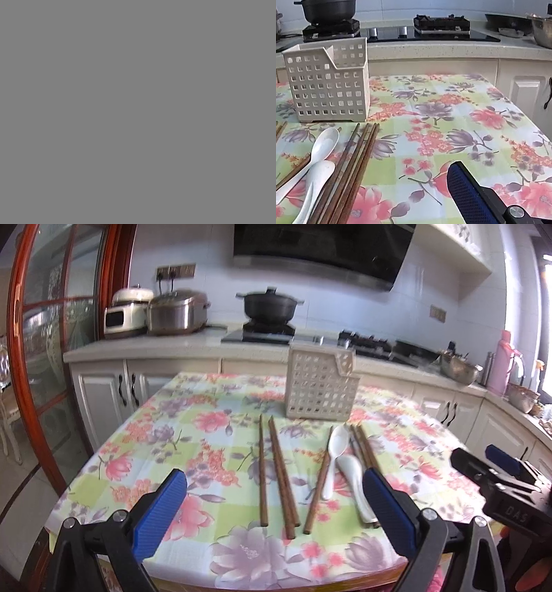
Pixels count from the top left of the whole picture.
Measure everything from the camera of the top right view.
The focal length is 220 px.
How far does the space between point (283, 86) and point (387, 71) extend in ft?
1.085

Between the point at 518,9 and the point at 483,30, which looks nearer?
the point at 483,30

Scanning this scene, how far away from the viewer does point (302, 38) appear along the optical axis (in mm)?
920

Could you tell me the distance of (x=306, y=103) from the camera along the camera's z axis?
0.383m

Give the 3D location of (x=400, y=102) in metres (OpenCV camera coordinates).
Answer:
(-0.030, -0.022, 0.495)

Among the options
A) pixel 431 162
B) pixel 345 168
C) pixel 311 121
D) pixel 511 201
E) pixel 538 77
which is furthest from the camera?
pixel 538 77

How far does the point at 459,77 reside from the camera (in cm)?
66.0

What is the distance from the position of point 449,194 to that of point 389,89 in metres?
0.357

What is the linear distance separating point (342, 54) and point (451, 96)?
27.1 centimetres

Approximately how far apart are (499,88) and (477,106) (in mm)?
311

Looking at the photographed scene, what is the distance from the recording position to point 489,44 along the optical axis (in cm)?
65.5

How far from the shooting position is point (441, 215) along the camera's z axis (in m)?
0.232

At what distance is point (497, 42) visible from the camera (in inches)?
27.98

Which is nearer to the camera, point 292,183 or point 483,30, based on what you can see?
point 292,183

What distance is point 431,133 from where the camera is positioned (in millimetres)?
384

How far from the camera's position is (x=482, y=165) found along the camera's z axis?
12.15 inches

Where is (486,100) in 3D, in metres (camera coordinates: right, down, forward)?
(0.176, -0.025, 0.510)

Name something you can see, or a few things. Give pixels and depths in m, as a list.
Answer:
- chopsticks (349, 194): 0.248 m
- white slotted basket (327, 82): 0.366 m
- worktop (479, 154): 0.332 m
